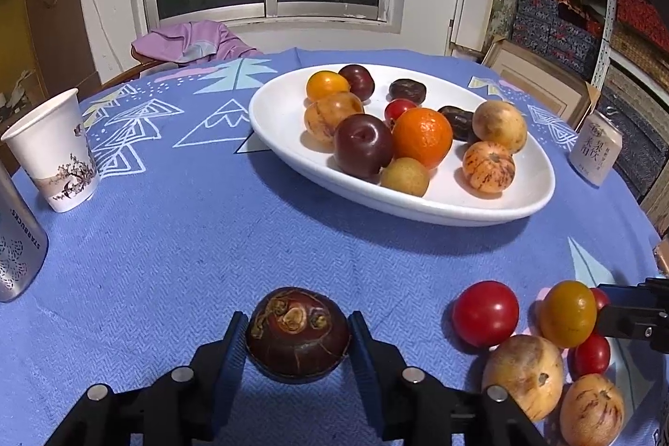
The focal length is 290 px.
Question: Which of the paper cup at (55, 159) and the white plate at (277, 105) is at the front, depth-wise?
Answer: The paper cup.

Question: Does a 8 cm opening suffice to grasp the dark brown fruit at (298, 333) across its width?
Answer: Yes.

